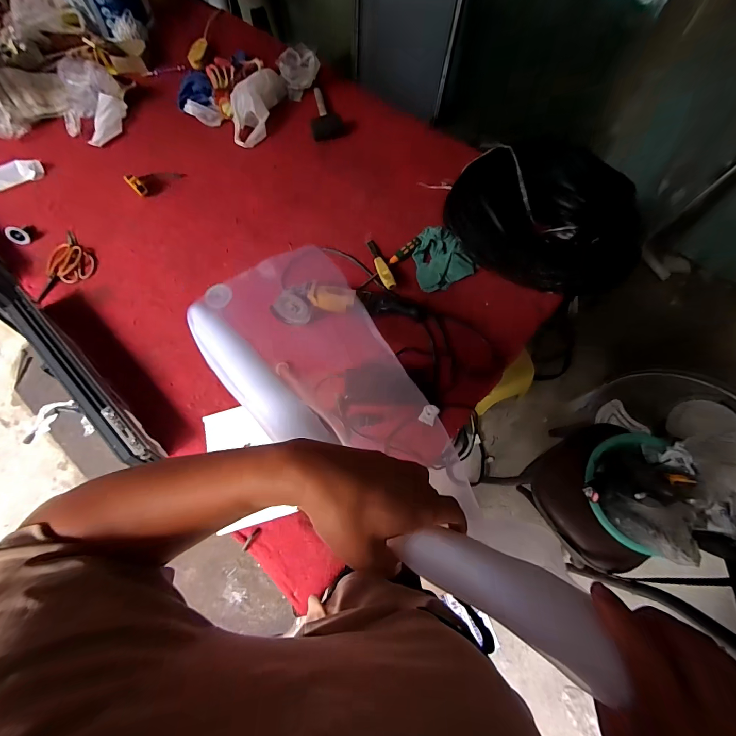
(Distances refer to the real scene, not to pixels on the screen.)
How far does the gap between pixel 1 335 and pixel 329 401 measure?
209.2 cm

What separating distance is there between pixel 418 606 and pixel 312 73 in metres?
1.520

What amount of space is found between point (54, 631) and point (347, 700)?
0.194m

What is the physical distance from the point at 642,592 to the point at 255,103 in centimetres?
175.2

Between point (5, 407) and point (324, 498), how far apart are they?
2207mm

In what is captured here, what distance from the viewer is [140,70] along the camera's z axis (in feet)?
4.116

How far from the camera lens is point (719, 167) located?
1641 mm

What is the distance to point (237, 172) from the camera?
1.074 m

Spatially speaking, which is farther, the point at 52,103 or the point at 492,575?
the point at 52,103

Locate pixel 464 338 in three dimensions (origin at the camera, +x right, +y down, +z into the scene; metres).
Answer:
(0.233, -0.070, 0.820)

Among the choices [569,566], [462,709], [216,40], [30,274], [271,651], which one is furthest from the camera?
[216,40]

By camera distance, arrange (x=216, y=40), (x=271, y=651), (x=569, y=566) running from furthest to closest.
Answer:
(x=216, y=40) → (x=569, y=566) → (x=271, y=651)

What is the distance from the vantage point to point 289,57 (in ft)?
3.711

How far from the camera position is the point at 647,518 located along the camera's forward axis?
2.856 ft

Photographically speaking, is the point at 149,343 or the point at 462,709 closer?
the point at 462,709

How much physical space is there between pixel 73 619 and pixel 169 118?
1.458 metres

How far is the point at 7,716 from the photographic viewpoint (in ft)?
0.524

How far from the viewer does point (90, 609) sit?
224mm

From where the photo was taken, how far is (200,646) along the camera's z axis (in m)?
0.246

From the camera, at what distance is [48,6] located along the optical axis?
1.300 metres

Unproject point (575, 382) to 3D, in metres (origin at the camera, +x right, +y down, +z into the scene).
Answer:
(1.020, 0.071, 1.664)

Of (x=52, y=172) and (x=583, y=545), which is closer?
(x=583, y=545)

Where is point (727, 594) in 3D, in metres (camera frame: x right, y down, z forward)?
(0.811, 0.511, 0.760)
